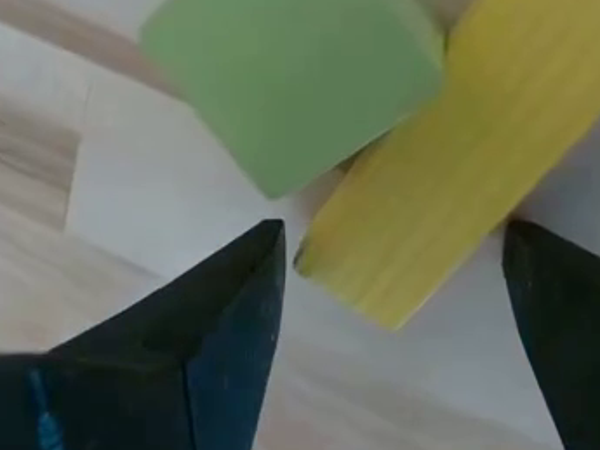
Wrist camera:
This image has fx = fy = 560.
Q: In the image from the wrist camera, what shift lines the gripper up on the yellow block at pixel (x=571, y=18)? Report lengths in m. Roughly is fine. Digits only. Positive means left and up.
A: -0.02, +0.05
